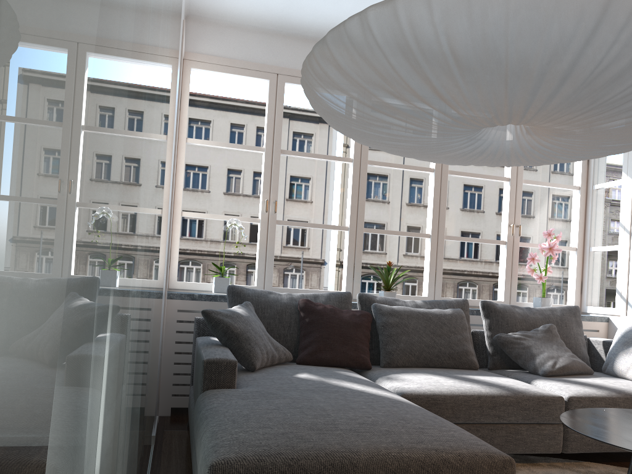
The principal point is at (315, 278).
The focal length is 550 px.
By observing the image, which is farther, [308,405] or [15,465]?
[308,405]

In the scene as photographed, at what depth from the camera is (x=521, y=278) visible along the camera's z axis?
50.3 m

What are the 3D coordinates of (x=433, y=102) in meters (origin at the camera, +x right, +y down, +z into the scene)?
(0.35, -0.52, 1.61)

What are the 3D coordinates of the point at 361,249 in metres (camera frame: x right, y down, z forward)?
(0.35, -0.22, 4.23)

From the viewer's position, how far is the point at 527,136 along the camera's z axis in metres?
1.96

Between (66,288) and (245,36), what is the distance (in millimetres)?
4059

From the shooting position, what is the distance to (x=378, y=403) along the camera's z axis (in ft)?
7.34

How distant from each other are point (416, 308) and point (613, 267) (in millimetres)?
55277

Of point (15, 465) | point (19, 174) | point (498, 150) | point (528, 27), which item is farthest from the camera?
point (498, 150)

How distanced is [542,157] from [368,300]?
5.71ft

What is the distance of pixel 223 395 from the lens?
2.23 meters

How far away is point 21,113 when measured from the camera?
0.26 m

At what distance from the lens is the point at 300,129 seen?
5838cm

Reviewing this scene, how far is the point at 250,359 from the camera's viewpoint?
2854mm

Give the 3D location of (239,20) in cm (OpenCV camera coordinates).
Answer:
(-55, -186, 394)

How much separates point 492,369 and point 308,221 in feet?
181

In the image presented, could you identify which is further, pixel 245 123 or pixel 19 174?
pixel 245 123

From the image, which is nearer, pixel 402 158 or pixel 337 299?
pixel 337 299

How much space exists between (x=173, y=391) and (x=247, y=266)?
56.0 metres

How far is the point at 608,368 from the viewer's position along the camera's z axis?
3.60 meters

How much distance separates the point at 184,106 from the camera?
3.91m

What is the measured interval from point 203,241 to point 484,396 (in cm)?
5856

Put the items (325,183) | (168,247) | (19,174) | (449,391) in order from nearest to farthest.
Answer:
(19,174)
(449,391)
(168,247)
(325,183)
